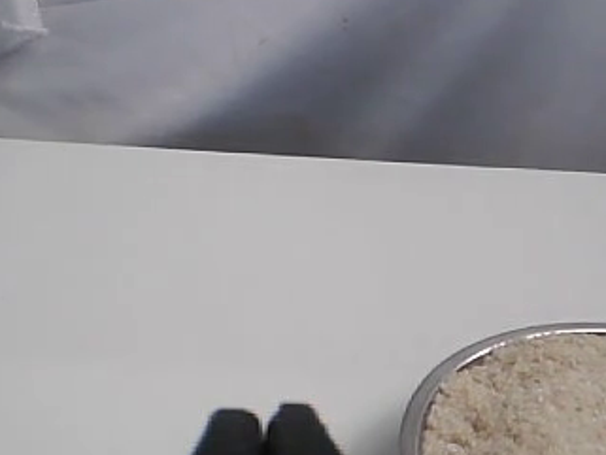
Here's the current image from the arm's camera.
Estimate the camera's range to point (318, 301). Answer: 51.2 cm
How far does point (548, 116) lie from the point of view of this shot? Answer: 91.6 cm
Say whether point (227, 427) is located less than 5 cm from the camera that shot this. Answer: no
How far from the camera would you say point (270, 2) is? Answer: 80.1 cm
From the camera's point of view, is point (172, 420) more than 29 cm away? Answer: yes
